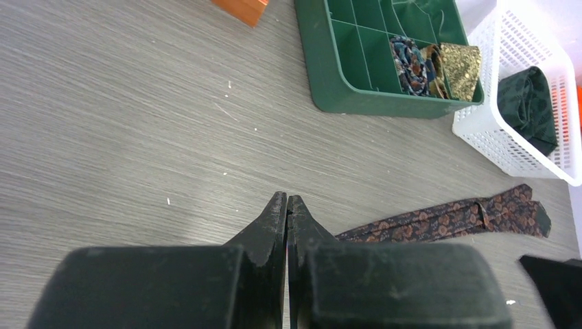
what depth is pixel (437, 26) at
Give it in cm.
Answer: Approximately 55.3 cm
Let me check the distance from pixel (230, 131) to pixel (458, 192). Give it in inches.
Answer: Approximately 16.7 in
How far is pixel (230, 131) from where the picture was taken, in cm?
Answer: Approximately 36.6 cm
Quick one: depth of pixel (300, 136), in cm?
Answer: Approximately 41.0 cm
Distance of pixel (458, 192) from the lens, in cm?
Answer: Approximately 53.3 cm
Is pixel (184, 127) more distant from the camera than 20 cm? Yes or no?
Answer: Yes
